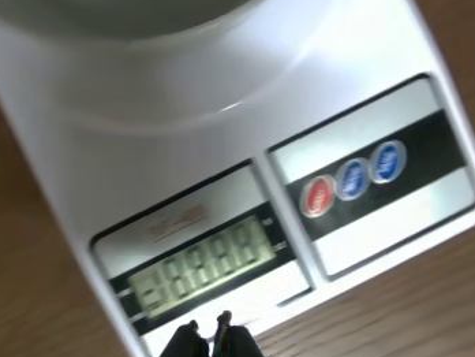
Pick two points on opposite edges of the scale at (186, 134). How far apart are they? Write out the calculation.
True span ≈ 15.2 cm
Edge pixels: (45, 196), (416, 11)
Span in pixels = √((416 - 45)² + (196 - 11)²) = 415 px
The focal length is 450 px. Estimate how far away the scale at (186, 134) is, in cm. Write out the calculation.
Depth = focal length · true span / span in pixels = 450 · 15.2 / 415 = 16.5 cm
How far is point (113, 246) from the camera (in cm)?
16.2
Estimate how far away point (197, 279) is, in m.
0.165
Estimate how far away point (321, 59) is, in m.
0.161
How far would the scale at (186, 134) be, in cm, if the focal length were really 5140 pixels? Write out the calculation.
Depth = focal length · true span / span in pixels = 5140 · 15.2 / 415 = 188.3 cm
